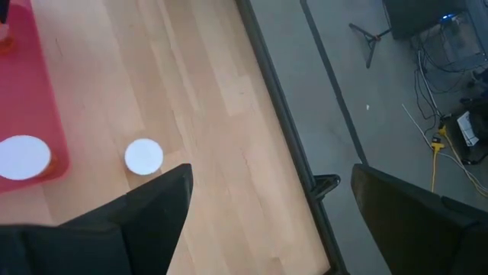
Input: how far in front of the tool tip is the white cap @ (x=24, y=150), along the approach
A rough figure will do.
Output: Roughly 5 inches.
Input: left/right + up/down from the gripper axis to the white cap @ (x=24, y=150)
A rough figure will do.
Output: Left by 9 inches, down by 2 inches.
